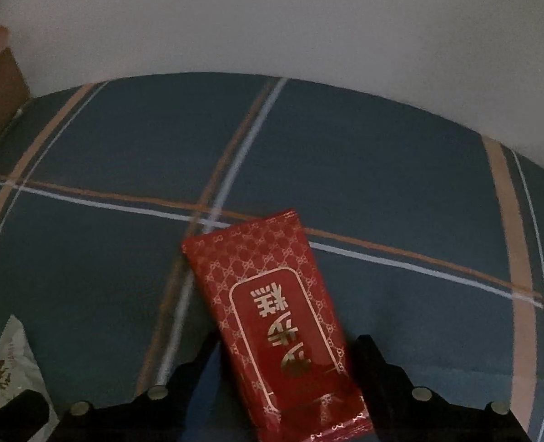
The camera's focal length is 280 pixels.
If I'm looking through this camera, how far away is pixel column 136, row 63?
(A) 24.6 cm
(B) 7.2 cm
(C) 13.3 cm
A
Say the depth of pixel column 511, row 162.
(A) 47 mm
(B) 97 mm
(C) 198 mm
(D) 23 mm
C
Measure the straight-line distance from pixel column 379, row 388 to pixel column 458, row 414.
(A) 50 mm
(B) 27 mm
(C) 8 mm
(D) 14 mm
B
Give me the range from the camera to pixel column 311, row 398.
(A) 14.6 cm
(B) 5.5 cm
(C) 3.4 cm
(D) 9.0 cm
D
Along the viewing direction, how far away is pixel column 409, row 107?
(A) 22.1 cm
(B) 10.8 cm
A
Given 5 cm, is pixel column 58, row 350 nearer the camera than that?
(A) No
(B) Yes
A
